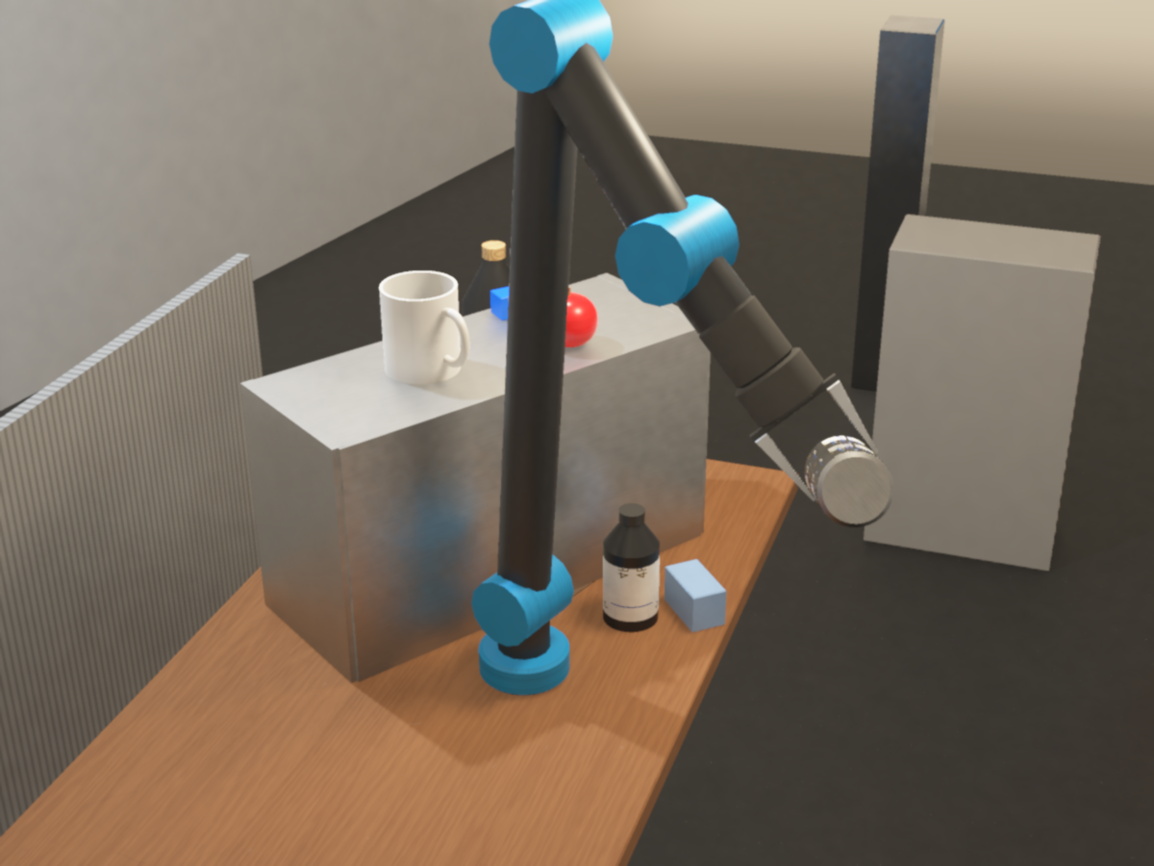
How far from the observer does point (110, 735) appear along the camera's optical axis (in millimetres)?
1719

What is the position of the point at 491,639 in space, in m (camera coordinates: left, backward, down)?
(0.094, -1.811, 0.229)

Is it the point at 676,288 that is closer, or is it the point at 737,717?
the point at 676,288

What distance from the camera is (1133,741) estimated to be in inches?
125.87

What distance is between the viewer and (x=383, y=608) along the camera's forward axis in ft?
5.84

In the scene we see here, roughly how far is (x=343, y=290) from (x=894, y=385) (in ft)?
7.17

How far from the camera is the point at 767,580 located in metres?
3.71

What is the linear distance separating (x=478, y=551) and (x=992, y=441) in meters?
2.08

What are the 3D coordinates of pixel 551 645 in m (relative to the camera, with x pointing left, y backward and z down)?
(0.028, -1.800, 0.234)

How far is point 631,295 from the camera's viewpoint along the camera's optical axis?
2.02 metres

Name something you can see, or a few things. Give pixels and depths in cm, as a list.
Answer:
- can (849, 481): 139.7 cm
- mug (422, 327): 176.6 cm

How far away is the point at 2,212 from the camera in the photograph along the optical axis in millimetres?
4341

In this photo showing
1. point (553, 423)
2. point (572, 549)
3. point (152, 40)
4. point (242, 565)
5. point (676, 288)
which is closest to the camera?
point (676, 288)

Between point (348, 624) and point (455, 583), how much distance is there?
0.447 feet

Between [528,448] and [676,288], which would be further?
[528,448]

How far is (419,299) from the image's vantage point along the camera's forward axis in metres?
1.75

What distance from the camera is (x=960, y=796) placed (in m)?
3.06

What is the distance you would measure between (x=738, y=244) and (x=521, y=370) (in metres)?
0.27
